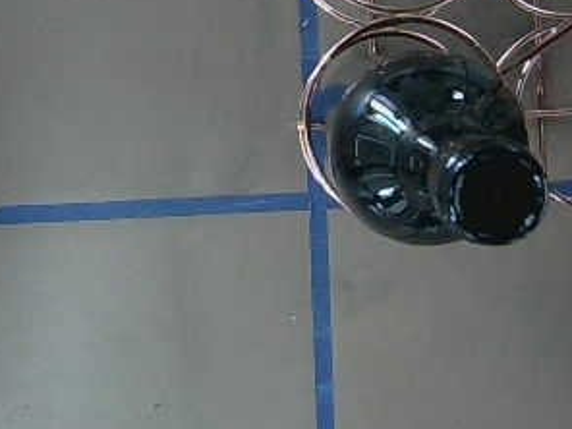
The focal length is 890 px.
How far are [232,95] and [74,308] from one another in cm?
14.6

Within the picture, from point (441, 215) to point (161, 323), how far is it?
0.926 ft

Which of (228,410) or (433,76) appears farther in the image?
(228,410)

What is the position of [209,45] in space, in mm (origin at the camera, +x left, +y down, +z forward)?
(41, -91, 476)

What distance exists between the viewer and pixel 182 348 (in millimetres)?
495

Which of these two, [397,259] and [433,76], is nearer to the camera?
[433,76]

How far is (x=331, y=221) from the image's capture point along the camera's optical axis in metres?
0.487

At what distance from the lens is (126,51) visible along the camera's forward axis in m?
0.476

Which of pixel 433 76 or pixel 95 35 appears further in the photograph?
pixel 95 35

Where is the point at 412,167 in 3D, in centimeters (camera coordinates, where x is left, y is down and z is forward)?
(-4.0, -1.5, 28.4)

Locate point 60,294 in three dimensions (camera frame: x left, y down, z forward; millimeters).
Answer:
(124, 44, 492)

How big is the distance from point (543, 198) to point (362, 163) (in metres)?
0.094

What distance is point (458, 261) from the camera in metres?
0.489

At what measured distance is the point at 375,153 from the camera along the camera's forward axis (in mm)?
306

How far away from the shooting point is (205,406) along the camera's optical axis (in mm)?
499

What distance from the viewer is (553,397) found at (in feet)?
1.633

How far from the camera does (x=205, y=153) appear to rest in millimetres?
483

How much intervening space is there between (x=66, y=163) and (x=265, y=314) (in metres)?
0.136

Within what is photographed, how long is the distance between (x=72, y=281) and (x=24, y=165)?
69 millimetres

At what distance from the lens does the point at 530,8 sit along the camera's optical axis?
41.6cm

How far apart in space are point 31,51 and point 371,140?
0.800ft
